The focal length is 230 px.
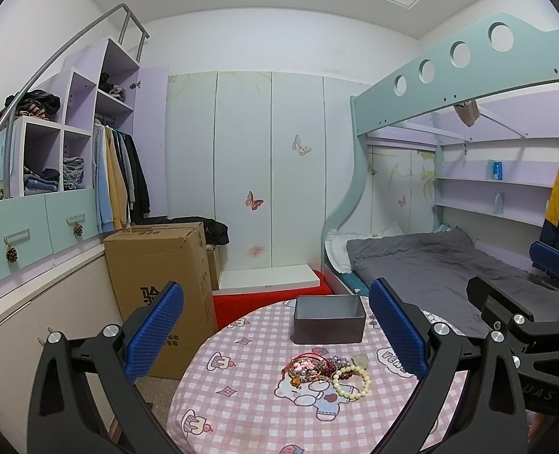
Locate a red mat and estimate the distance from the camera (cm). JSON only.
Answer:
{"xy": [245, 304], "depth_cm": 133.5}

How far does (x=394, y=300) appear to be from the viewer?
0.292 feet

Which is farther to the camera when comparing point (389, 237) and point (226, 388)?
point (389, 237)

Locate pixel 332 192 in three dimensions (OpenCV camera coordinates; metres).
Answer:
(0.392, -0.248, 1.663)

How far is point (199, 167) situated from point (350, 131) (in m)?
1.14

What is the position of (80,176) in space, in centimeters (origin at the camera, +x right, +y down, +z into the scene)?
(-100.1, -23.7, 82.8)

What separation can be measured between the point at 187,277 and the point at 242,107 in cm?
118.9

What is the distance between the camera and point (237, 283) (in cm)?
144.0

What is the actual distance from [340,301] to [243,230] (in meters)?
1.20

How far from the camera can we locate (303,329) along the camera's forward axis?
42.1cm

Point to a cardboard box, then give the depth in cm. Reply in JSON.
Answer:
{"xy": [159, 281], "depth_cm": 88.6}

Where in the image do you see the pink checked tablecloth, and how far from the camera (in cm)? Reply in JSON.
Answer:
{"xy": [260, 409], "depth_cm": 26.8}

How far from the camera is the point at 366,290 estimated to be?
3.846 feet

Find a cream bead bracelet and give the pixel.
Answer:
(351,382)

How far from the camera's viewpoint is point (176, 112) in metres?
1.39

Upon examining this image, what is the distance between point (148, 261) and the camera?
85.9cm

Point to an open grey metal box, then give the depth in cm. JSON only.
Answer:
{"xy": [329, 320], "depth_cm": 41.0}

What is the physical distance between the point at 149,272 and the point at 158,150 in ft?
2.98

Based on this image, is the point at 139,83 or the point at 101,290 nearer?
the point at 101,290

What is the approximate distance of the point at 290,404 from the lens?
10.93 inches

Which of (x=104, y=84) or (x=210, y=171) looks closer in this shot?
(x=104, y=84)

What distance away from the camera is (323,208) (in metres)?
1.68
